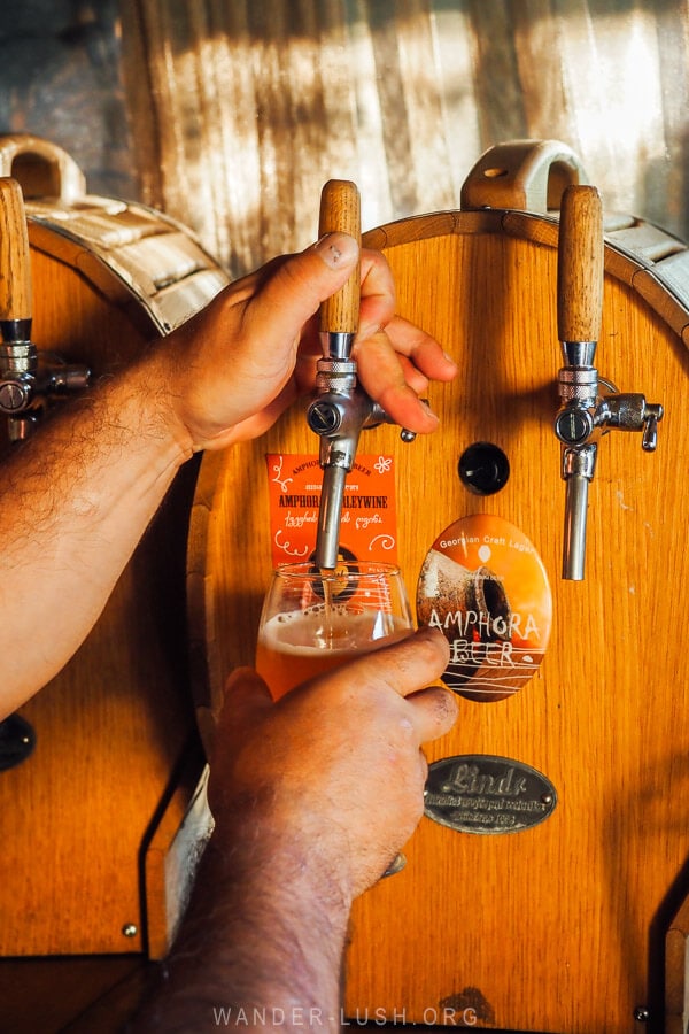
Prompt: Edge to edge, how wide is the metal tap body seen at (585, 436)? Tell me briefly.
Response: About 6.4 cm across.

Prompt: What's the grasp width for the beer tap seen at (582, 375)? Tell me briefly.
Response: 6.7 cm wide.

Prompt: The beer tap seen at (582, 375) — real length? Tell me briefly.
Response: Best guess, 24.8 cm.

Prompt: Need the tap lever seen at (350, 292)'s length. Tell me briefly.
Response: around 11.7 cm

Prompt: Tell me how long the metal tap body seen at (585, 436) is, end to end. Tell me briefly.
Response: 15.4 cm or so.

